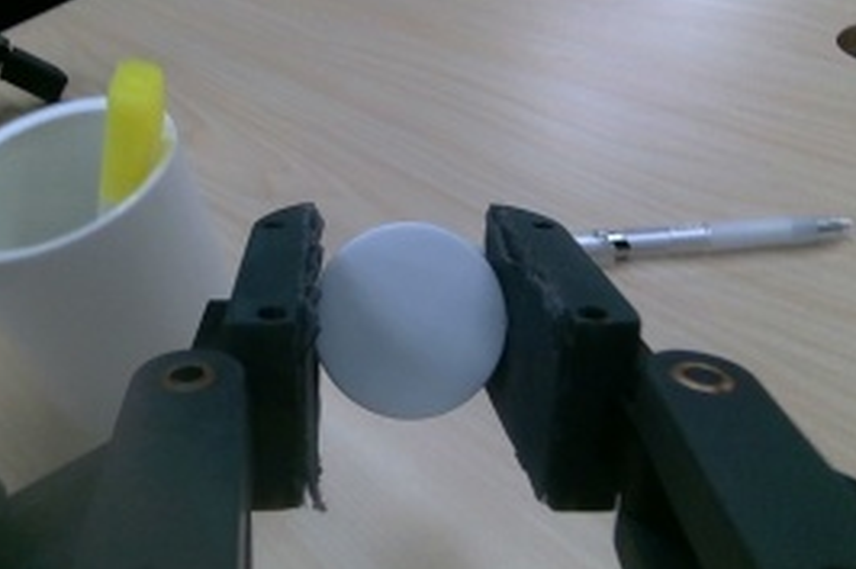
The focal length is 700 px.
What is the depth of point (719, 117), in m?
0.338
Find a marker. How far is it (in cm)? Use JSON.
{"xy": [133, 101], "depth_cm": 20.6}
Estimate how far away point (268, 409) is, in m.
0.076
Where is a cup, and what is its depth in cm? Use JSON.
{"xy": [91, 278], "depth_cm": 20.7}
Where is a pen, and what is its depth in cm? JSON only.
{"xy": [622, 245], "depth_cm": 27.7}
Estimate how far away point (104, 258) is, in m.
0.206
